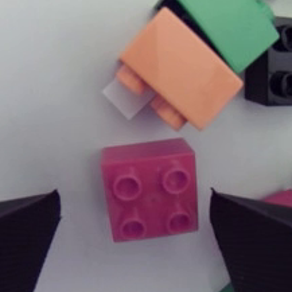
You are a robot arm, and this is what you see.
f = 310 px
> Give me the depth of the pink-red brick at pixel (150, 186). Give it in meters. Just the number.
0.101
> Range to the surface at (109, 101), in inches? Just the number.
4.4
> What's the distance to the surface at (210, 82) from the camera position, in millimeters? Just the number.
82
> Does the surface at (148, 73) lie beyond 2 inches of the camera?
Yes.
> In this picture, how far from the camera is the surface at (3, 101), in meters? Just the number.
0.108
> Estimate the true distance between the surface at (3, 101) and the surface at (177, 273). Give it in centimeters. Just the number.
10.9
